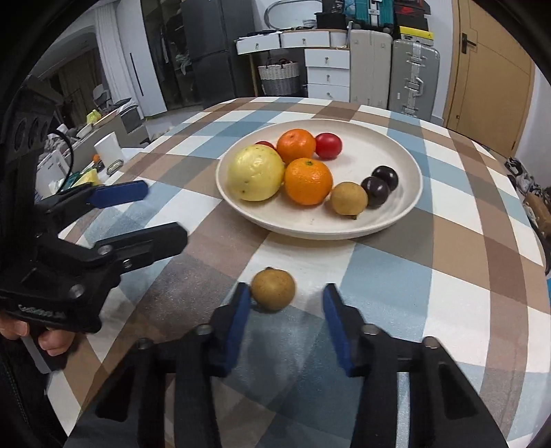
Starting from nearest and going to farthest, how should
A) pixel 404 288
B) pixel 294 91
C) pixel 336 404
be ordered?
pixel 336 404 → pixel 404 288 → pixel 294 91

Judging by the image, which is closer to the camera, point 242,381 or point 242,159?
point 242,381

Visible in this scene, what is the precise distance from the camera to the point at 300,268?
0.155m

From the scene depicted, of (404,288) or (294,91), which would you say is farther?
(294,91)

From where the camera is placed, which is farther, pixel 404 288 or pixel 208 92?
pixel 208 92

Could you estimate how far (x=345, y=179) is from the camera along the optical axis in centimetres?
21.1

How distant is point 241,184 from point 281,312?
0.344 ft

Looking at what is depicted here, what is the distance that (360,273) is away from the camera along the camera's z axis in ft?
0.481

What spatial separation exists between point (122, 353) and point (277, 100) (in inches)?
22.56

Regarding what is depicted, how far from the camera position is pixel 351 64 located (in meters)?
1.266

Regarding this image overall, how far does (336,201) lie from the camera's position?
0.165m

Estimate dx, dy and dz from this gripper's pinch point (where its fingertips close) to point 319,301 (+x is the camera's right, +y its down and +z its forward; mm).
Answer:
(22, 6, 8)

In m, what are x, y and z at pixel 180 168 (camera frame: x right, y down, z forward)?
(-0.156, -0.105, 0.276)

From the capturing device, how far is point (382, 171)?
0.589ft

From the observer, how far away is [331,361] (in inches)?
4.36

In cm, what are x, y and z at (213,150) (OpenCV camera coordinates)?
(-11.1, -13.7, 29.6)

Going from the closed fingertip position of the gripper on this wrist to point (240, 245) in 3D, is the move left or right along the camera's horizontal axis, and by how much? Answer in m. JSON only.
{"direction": "left", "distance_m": 0.038}

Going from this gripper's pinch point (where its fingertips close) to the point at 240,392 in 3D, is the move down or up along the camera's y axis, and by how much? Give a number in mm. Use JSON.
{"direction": "down", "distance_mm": 57}

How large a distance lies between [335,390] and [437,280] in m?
0.112

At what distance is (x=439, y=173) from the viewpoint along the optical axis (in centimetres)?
21.9

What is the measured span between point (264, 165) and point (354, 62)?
186.8 centimetres

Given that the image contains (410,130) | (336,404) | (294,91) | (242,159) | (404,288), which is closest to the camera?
(336,404)

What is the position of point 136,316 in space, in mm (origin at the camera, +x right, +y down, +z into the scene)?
(-124, 65, 136)

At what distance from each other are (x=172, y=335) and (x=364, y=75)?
2.025 meters

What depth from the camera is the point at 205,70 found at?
1.826m

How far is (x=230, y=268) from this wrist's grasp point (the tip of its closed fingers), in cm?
5.5

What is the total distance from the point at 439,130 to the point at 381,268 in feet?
1.337
